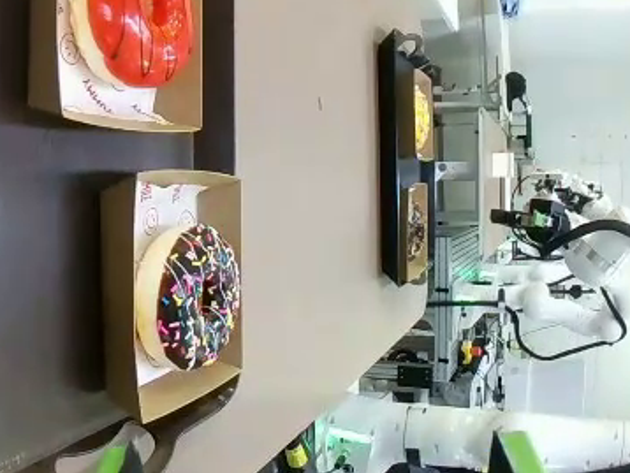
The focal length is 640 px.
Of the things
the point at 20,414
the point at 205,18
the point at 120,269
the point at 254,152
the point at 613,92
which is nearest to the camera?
the point at 20,414

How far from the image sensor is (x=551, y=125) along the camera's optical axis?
4.559m

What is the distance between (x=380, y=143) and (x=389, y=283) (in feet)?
0.725

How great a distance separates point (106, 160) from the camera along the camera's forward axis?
1.212ft

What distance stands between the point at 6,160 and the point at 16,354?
10.0 cm

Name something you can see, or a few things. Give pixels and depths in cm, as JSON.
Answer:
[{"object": "red-iced donut", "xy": [134, 6], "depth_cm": 32.6}, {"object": "sprinkled chocolate donut", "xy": [197, 296], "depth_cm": 39.2}]

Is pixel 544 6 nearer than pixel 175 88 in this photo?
No

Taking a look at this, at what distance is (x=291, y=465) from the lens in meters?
0.959

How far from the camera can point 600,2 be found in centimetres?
419.9

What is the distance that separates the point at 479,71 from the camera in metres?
3.902

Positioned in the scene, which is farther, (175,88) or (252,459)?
(252,459)

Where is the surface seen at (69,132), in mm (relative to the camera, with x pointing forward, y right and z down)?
(339, -138, -59)

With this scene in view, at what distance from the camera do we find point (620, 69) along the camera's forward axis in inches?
169.46

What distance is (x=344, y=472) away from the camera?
114.2 centimetres

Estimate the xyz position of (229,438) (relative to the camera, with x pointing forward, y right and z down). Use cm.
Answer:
(51.4, -7.2, 17.0)

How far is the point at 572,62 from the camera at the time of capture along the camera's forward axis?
445.3 centimetres

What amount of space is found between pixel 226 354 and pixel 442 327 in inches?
93.43

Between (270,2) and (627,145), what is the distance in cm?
452.4
